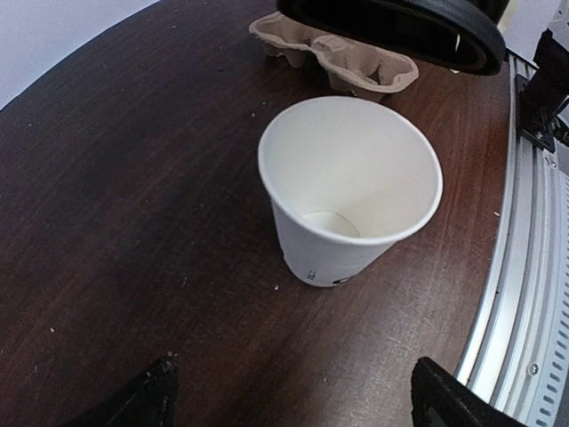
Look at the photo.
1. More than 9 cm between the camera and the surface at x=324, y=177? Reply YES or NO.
YES.
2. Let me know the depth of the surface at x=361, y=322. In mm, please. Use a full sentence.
The distance between the lens and the surface at x=361, y=322 is 205 mm.
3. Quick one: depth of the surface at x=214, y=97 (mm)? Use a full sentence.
The camera sees the surface at x=214, y=97 at a depth of 312 mm.
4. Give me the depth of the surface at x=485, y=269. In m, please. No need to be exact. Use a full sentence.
Looking through the camera, the surface at x=485, y=269 is about 0.23 m away.
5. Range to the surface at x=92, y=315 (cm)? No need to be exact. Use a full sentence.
The distance between the lens and the surface at x=92, y=315 is 19 cm.
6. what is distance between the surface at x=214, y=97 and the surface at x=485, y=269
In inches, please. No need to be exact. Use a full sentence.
The surface at x=485, y=269 lies at a distance from the surface at x=214, y=97 of about 13 in.
